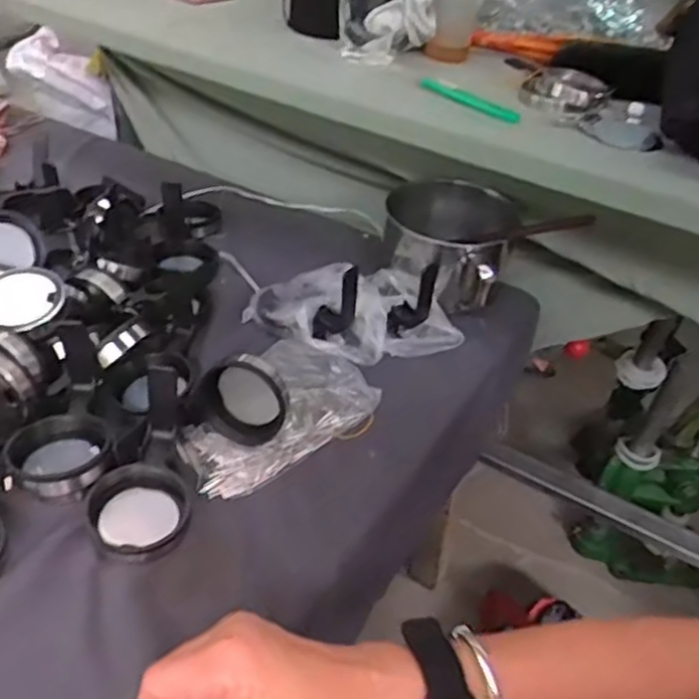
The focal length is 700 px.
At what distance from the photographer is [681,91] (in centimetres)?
55.2

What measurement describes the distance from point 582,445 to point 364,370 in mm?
695

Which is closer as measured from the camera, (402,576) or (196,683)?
(196,683)

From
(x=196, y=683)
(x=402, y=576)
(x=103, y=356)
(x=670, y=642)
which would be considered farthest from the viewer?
(x=402, y=576)

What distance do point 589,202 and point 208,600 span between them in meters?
0.447

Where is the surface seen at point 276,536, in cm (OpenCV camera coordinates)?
(-5.2, 13.3, 50.1)

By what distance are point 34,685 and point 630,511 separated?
0.789 metres

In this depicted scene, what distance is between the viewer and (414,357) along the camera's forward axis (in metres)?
0.638

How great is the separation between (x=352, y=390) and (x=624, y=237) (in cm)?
29.5

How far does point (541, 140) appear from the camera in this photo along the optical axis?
62.1 centimetres

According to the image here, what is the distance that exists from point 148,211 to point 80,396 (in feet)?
1.014

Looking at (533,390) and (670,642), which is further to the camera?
(533,390)

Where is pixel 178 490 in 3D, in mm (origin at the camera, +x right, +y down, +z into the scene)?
(-125, 103, 515)

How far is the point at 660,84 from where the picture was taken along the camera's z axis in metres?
0.591

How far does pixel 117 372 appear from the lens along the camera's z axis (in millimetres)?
582

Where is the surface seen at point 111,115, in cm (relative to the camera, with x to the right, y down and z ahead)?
(-36.2, -35.6, 106.5)

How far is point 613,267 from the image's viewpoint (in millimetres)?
741

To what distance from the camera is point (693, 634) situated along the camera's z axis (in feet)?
1.229

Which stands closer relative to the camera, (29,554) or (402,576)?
(29,554)

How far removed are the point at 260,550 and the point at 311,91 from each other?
54.1 cm

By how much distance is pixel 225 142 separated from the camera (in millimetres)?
944

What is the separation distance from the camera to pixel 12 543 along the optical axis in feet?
1.609

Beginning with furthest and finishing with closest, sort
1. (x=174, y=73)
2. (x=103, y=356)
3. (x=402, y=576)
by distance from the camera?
(x=402, y=576) > (x=174, y=73) > (x=103, y=356)
